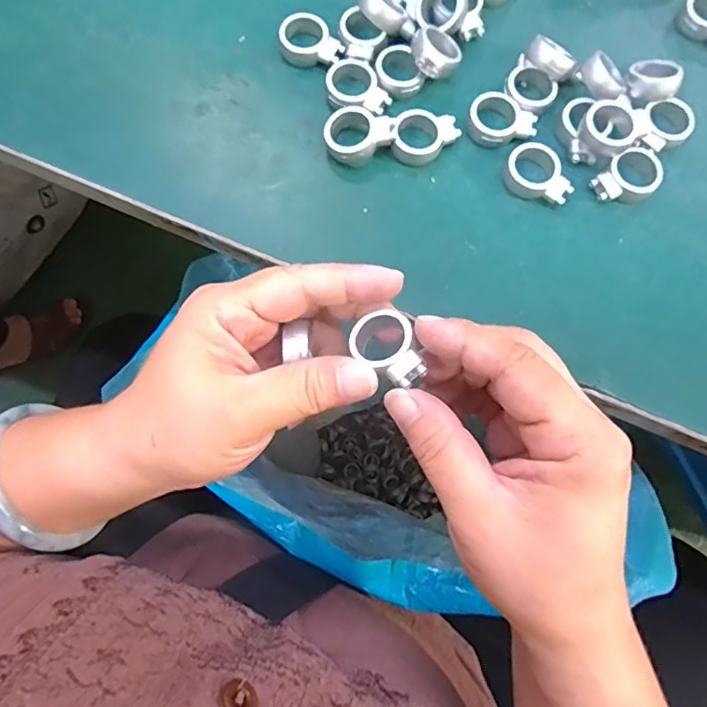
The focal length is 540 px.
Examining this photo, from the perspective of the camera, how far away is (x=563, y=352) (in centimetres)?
24.4

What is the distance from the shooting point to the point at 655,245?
0.257m

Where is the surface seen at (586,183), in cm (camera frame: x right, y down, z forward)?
(11.5, -8.4, 26.2)

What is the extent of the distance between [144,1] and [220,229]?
0.459 feet

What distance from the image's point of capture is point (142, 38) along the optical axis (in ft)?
0.893

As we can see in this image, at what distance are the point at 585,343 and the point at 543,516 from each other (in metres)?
0.100

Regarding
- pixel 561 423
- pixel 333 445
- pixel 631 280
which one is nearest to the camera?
pixel 561 423

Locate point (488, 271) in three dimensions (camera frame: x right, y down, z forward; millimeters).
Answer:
(63, -39, 252)

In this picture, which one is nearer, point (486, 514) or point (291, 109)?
point (486, 514)

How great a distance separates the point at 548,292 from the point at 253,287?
0.138 meters

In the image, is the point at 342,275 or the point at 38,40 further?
the point at 38,40

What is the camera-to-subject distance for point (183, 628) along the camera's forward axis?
0.209m

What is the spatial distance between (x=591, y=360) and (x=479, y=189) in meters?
0.097

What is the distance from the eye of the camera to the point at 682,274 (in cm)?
25.4

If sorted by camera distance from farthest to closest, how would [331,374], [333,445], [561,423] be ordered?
1. [333,445]
2. [331,374]
3. [561,423]

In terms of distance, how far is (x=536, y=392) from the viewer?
0.179 metres

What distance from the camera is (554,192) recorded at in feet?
0.836

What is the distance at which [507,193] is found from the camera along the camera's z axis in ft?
0.860

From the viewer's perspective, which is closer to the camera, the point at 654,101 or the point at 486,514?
the point at 486,514

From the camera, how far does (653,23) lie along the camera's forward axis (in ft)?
0.953

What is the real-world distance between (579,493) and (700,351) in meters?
0.122

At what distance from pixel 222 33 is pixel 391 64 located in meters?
0.090

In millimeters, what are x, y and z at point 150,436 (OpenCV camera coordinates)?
(-75, 30, 200)
